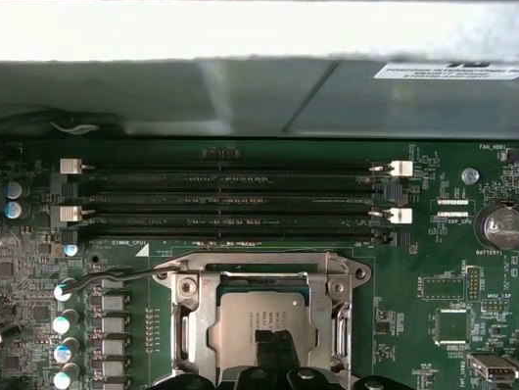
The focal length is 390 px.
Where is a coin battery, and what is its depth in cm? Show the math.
Position in the image: (500, 226)
Edge pixels: (501, 205), (501, 249)
Size in pixels = 249 - 205 = 44 px
Physical size ≈ 2.0 cm
Distance = focal length * physical size / size in pixels = 390 * 2.0 / 44 = 17.7 cm
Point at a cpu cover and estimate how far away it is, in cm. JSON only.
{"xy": [191, 324], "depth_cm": 17.7}
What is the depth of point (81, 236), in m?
0.171
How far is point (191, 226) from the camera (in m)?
0.181
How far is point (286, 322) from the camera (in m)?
0.176
